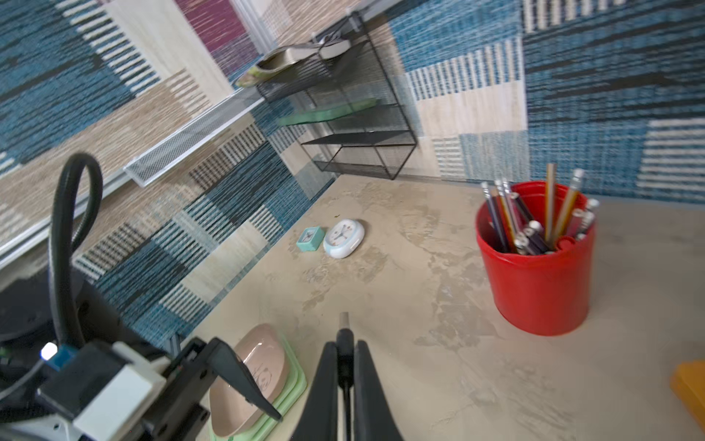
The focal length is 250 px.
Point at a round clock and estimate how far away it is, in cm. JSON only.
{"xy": [343, 236], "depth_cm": 61.9}
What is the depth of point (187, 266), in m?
0.741
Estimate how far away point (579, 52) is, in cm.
34.0
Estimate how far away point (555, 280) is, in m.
0.251
